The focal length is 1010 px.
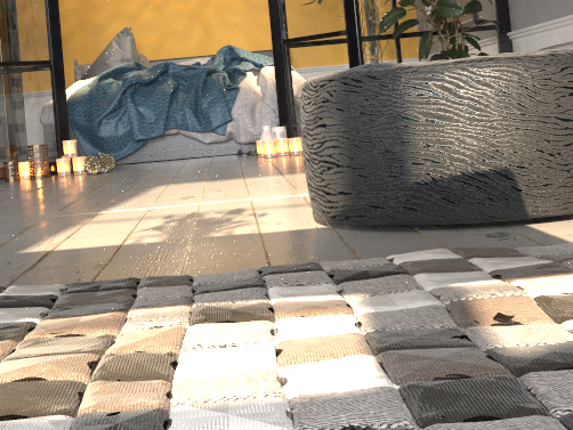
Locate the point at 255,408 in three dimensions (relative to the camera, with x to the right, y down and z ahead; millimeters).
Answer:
(-28, 164, 901)

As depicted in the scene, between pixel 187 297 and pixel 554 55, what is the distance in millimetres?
995

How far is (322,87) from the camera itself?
2.19m

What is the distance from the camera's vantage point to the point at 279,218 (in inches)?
101

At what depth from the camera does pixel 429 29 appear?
597 cm

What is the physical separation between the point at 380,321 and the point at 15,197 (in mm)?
3163

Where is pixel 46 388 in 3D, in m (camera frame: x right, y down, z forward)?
(-0.24, 0.17, 1.01)

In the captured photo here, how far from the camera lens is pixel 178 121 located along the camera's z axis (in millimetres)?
6289

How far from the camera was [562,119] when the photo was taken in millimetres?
2030

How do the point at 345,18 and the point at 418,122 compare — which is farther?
the point at 345,18

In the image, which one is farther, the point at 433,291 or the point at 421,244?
the point at 421,244

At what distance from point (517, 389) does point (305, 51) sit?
4996mm

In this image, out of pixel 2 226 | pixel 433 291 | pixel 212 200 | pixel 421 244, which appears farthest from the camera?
pixel 212 200

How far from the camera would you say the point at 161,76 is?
6552mm

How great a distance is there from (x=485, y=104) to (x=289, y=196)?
1.22m

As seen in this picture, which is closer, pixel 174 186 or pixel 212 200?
pixel 212 200

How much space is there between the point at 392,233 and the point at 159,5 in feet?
22.1

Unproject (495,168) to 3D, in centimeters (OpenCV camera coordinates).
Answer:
(40, -9, 201)

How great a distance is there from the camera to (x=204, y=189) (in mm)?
3702

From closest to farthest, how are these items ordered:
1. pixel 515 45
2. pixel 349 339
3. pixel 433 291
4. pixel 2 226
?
pixel 349 339, pixel 433 291, pixel 2 226, pixel 515 45

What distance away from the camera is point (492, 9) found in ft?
19.6

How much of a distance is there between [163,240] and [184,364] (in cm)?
124

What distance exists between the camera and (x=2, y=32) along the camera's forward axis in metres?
5.54
